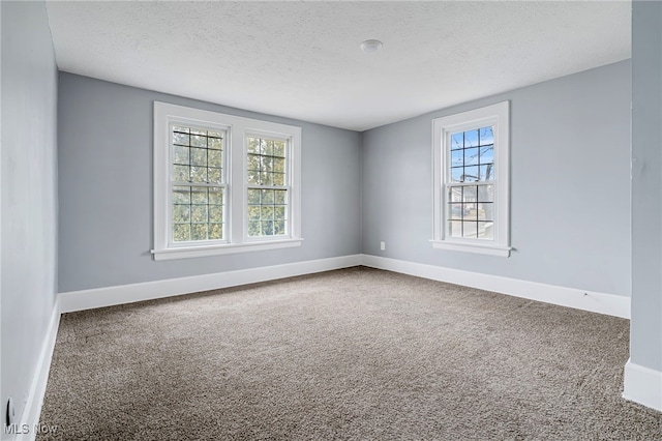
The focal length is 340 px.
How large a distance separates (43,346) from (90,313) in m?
1.37

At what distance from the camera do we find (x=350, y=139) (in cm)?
601

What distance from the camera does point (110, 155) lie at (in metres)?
3.72

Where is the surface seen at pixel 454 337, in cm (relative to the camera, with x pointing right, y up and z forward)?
(99, -94, 277)

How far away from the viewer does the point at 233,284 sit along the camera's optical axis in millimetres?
4621

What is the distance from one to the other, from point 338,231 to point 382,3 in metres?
3.96

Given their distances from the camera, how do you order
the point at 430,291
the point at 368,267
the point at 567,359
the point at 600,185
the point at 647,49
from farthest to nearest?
the point at 368,267 → the point at 430,291 → the point at 600,185 → the point at 567,359 → the point at 647,49

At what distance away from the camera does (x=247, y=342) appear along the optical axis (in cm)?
270

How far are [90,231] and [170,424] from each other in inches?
108

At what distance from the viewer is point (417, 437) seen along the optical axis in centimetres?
157

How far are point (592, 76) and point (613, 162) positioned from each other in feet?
2.92

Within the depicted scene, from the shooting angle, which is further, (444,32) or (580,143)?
(580,143)

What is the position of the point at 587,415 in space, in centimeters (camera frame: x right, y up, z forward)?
(129, -98, 173)

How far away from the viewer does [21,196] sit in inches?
60.9

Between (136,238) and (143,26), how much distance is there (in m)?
2.26

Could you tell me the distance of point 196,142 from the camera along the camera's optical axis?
4.41 metres

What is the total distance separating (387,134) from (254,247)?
110 inches

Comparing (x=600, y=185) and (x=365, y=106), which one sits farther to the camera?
(x=365, y=106)

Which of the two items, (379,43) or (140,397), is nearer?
(140,397)

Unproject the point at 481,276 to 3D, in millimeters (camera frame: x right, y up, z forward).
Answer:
(1919, -719, 4387)

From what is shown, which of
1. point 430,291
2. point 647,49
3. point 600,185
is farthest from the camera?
point 430,291

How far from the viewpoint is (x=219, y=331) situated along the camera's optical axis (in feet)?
9.59

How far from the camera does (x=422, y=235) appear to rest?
511cm
